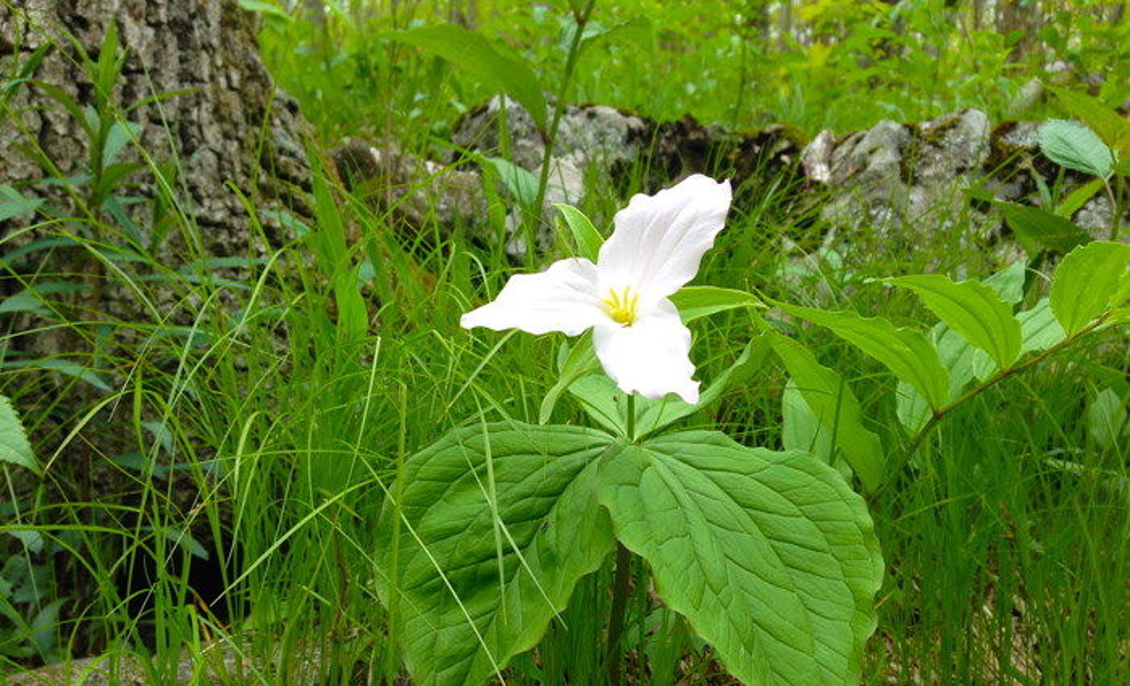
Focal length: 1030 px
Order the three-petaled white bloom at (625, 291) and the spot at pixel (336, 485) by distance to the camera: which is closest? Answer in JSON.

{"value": "three-petaled white bloom at (625, 291)"}

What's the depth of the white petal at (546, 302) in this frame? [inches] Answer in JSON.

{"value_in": 11.8}

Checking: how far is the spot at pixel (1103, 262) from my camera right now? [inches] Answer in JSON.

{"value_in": 12.2}

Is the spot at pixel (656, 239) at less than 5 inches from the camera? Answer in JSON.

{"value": false}

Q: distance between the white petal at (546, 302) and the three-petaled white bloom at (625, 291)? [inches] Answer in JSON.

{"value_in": 1.0}

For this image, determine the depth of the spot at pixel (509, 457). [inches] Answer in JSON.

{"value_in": 13.3}

